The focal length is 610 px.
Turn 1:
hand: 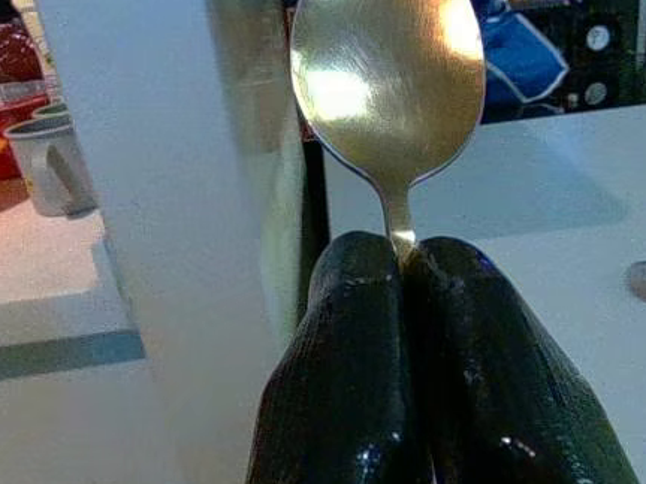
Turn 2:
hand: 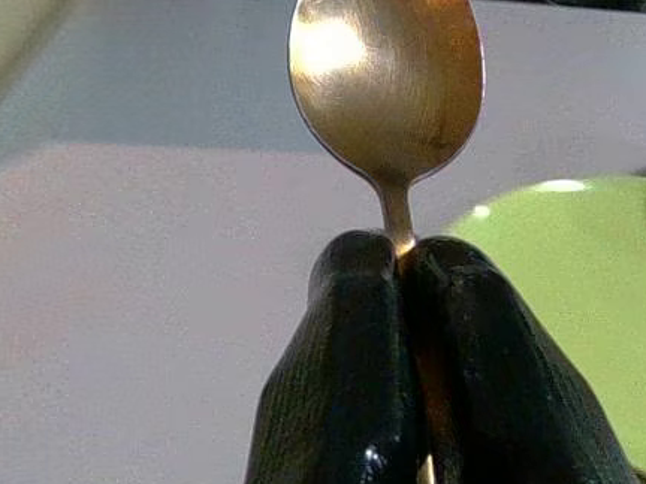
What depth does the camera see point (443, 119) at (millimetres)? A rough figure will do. The depth is 120 mm.
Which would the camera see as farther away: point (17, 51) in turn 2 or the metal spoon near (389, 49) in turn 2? point (17, 51) in turn 2
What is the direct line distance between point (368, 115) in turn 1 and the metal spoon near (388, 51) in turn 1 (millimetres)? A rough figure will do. I'd say 13 mm.
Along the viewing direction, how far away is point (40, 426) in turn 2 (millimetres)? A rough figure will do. Roughly 232 mm.
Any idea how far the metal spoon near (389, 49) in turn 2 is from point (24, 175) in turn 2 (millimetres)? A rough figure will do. Estimated: 295 mm.
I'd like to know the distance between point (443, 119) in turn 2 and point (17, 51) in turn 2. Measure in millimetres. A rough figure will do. They're about 530 mm apart.
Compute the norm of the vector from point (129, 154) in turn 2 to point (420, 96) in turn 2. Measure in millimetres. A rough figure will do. About 289 mm, straight-line.
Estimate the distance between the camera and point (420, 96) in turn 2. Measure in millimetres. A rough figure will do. Depth: 120 mm.
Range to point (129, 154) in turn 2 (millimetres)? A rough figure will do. I'd say 373 mm.
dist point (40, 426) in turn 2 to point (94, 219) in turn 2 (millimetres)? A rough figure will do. I get 123 mm.
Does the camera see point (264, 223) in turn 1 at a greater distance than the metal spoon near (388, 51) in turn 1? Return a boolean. true
